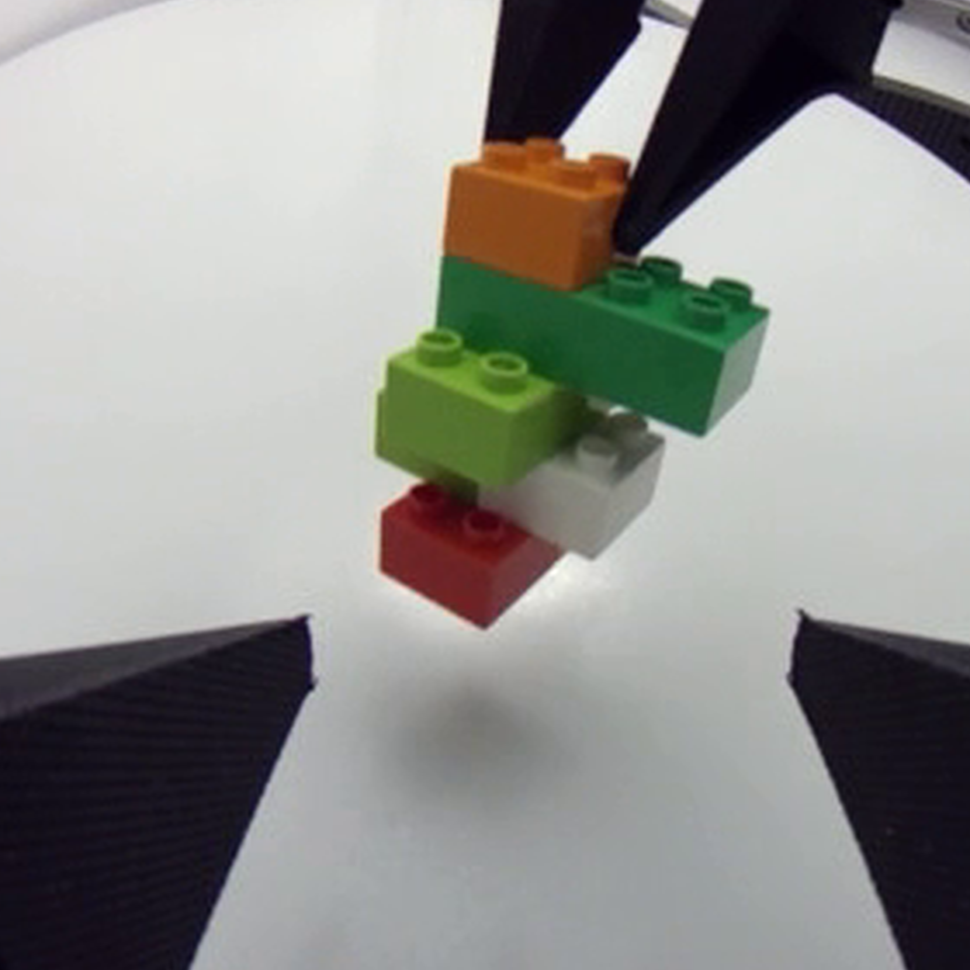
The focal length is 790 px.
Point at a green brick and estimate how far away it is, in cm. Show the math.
Pixel: (646, 341)
Endpoints: (576, 386), (615, 268)
Span in pixels = sqrt((615 - 576)^2 + (386 - 268)^2) = 124 px
Actual span ≈ 2.4 cm
Distance from the camera = focal length * actual span / span in pixels = 790 * 2.4 / 124 = 15.3 cm
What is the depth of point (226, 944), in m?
0.167
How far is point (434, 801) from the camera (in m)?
0.212
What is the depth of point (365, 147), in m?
0.473
